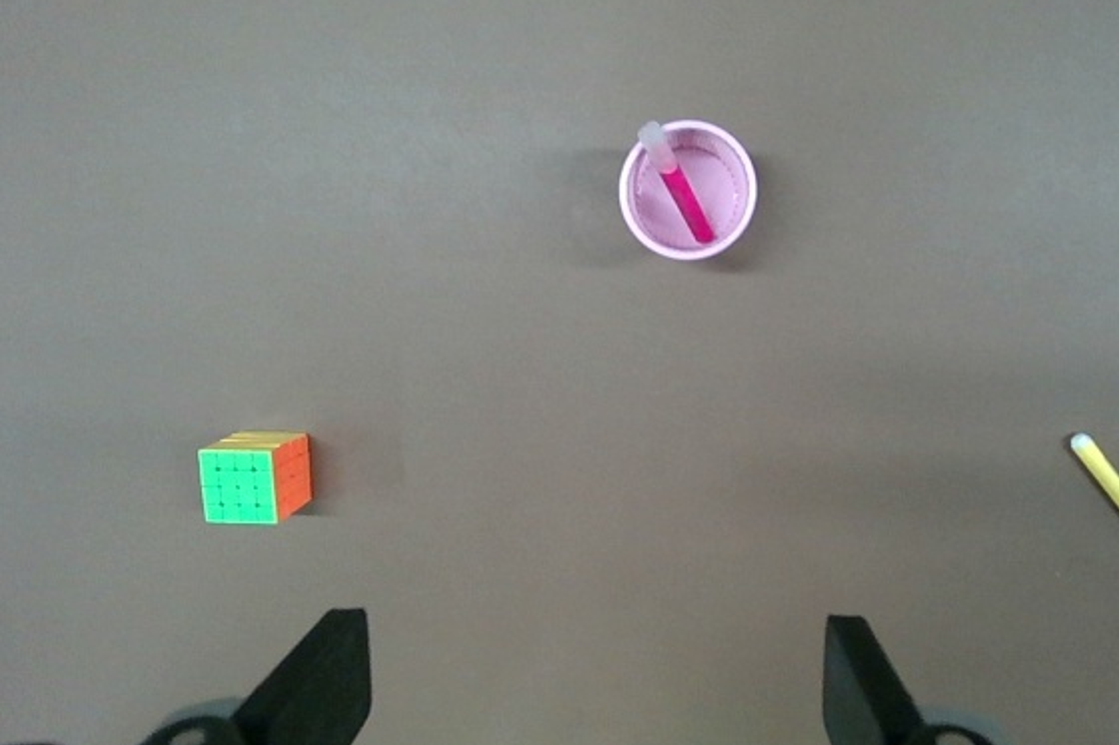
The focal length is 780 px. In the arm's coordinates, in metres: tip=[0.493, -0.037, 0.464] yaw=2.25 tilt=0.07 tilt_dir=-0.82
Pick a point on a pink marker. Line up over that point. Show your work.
Pink marker: at (654, 140)
Where the gripper would land: (672, 390)
Error right in the image: about -0.004 m
Error up in the image: about 0.175 m
Image right, in the arm's axes = (cos(yaw), sin(yaw)) = (cos(2.25), sin(2.25)) = (-0.628, 0.778)
Image up, in the arm's axes = (-sin(yaw), cos(yaw)) = (-0.778, -0.628)
Move = error right * image right + error up * image up = -0.004 * (-0.628, 0.778) + 0.175 * (-0.778, -0.628) = (-0.134, -0.113) m
New position = tip + move = (0.493, -0.037) + (-0.134, -0.113) = (0.359, -0.150) m
Distance to move = sqrt((-0.134)^2 + (-0.113)^2) = 0.175 m
Already lined up (within 0.02 m)? 0.175 >= 0.02, so no
